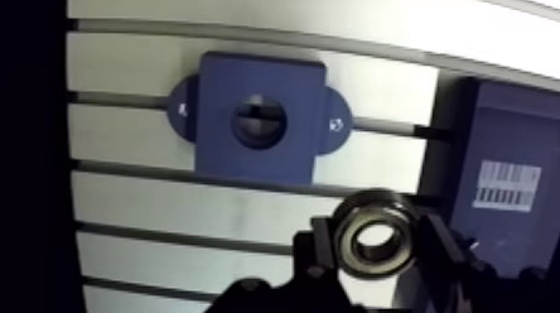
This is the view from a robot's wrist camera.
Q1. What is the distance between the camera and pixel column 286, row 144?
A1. Looks like 29.5 centimeters.

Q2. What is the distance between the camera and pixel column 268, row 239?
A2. Looks like 34.6 centimeters.

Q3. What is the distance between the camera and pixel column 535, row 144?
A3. Looks like 31.3 centimeters.

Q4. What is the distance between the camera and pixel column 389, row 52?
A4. Looks like 31.0 centimeters.

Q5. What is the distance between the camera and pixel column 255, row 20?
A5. Looks like 29.7 centimeters.

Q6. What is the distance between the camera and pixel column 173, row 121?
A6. Looks like 30.8 centimeters.

